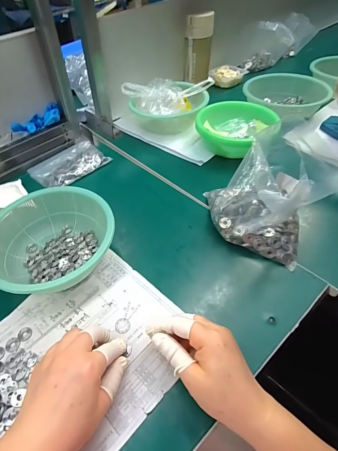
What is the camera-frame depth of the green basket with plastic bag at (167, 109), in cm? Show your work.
Edges: (121, 85), (214, 83)
Actual size across the view ≈ 22.6 cm
Size in the image = sqrt((214 - 121)^2 + (85 - 83)^2) = 93 px
Focal length ≈ 270 px
Depth = focal length * actual size / size in the image = 270 * 22.6 / 93 = 65.6 cm
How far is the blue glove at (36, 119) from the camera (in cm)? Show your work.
Edges: (13, 132), (59, 108)
Actual size across the view ≈ 11.4 cm
Size in the image = sqrt((59 - 13)^2 + (132 - 108)^2) = 52 px
Depth = focal length * actual size / size in the image = 270 * 11.4 / 52 = 59.2 cm
